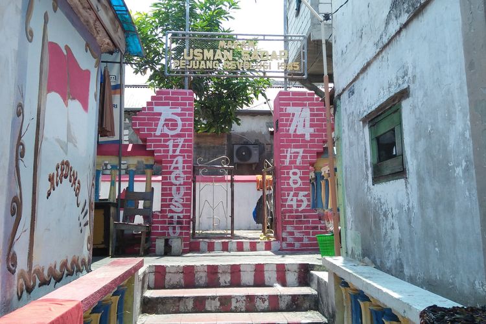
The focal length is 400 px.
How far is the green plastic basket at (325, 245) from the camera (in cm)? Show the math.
Endpoints: (325, 233), (325, 256)
Real span ≈ 30.5 cm
Span in pixels = 256 - 233 = 23 px
Distance from the camera = focal length × real span / span in pixels = 400 × 30.5 / 23 = 530.4 cm
